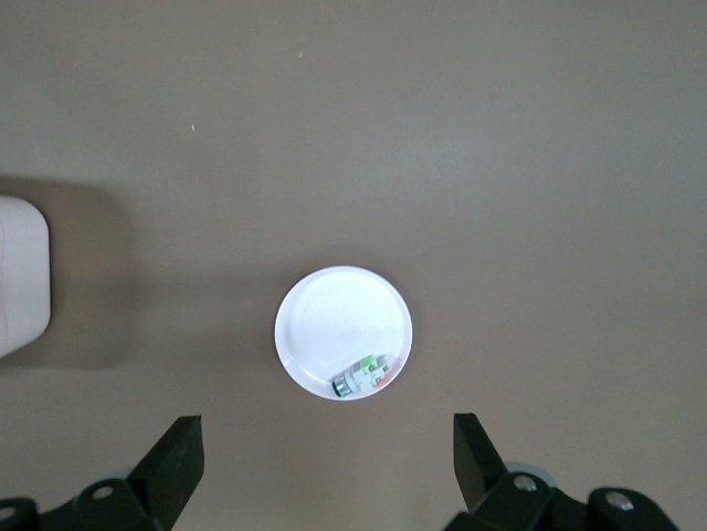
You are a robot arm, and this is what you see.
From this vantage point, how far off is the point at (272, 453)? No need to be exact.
About 0.61 m
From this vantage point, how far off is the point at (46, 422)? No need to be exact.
About 0.61 m
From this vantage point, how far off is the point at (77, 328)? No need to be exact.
About 0.59 m
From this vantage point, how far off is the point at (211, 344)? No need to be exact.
About 0.59 m
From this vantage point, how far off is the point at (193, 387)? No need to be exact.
About 0.60 m
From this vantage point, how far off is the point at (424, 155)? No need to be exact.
About 0.56 m
